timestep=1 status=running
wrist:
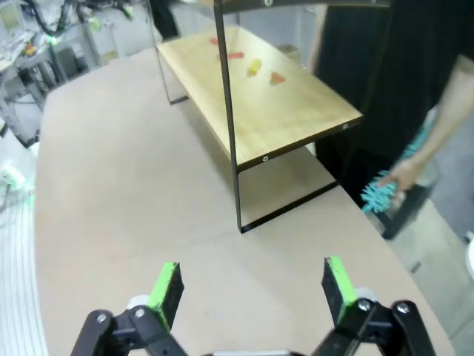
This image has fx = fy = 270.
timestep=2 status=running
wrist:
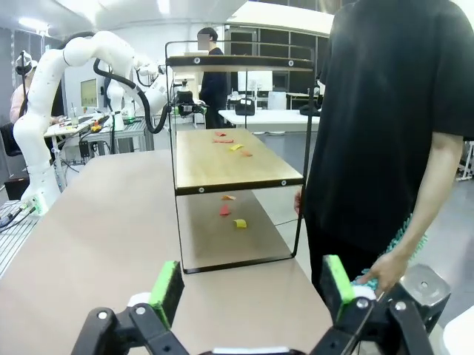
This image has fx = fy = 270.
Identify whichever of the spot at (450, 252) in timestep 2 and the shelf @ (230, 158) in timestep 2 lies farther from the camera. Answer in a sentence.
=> The spot at (450, 252) in timestep 2, it's more distant.
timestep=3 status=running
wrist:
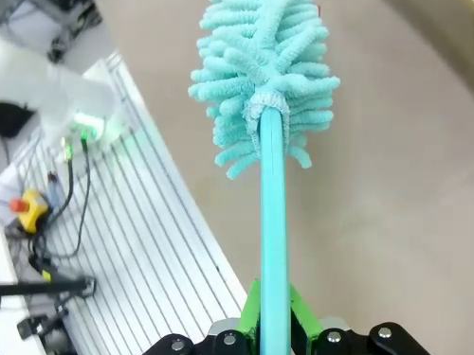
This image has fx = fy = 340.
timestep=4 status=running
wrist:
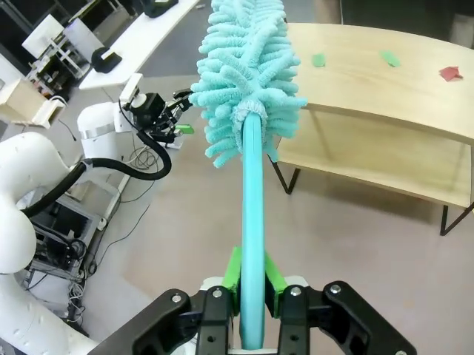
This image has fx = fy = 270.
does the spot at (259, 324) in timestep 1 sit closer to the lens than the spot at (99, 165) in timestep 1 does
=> Yes.
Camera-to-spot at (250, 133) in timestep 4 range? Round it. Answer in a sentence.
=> The camera is 5 in from the spot at (250, 133) in timestep 4.
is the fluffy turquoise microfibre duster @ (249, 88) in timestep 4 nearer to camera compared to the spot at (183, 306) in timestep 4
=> No.
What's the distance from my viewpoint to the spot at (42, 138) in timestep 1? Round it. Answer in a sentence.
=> That's 25 in.
